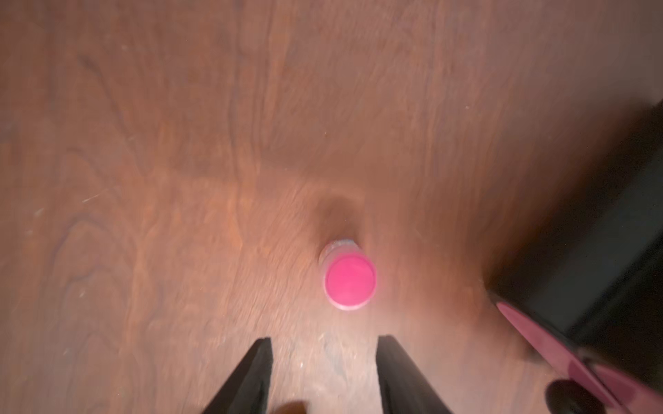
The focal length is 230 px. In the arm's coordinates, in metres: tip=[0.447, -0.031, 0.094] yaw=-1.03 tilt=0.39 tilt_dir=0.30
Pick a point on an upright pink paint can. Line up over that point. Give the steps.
Upright pink paint can: at (349, 281)
Going straight down, the gripper lands at: (317, 274)
Offset right in the picture: about 0.017 m
Offset up in the picture: about 0.007 m (as if seen from straight overhead; perspective puts the point's pixel below the landing spot)
Picture right, in the arm's axes = (cos(yaw), sin(yaw)) = (cos(-1.03), sin(-1.03)) = (0.515, -0.857)
Picture up, in the arm's axes = (-sin(yaw), cos(yaw)) = (0.857, 0.515)
Move = offset right * picture right + offset up * picture up = 0.017 * (0.515, -0.857) + 0.007 * (0.857, 0.515) = (0.015, -0.011) m
Target = tip + move = (0.447, -0.031) + (0.015, -0.011) = (0.462, -0.042) m
Distance to move = sqrt(0.015^2 + (-0.011)^2) = 0.019 m
Lined up before the move (within 0.02 m)? 0.019 < 0.02, so yes
